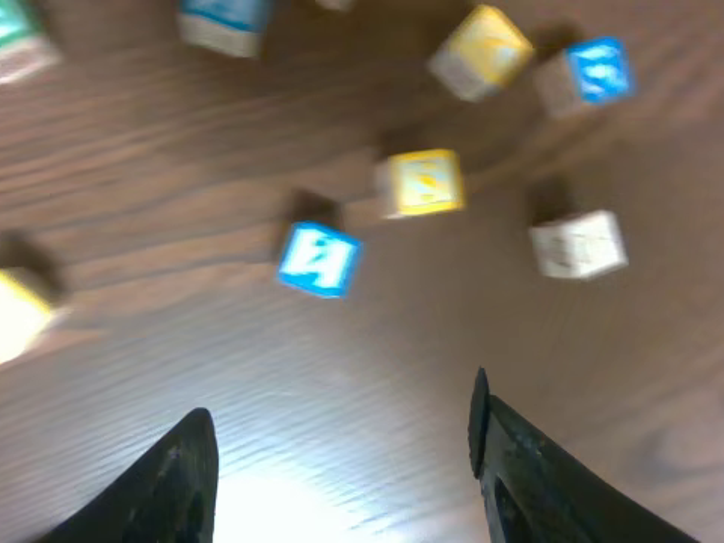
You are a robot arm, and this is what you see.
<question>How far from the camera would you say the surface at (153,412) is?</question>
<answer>24.3 centimetres</answer>
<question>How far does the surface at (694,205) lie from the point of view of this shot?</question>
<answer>32.5 centimetres</answer>
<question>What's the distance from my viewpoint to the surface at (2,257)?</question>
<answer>22.2 centimetres</answer>
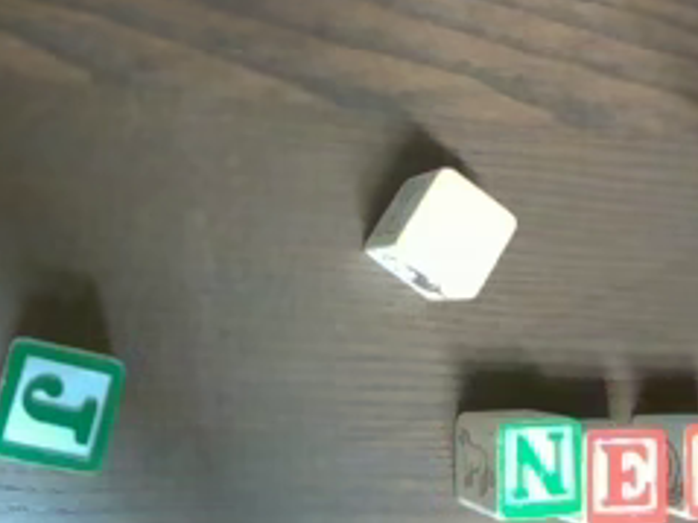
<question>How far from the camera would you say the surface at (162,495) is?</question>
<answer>28.7 centimetres</answer>
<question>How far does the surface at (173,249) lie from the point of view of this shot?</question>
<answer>29.2 centimetres</answer>
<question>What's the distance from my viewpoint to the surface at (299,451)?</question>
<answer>30.1 centimetres</answer>
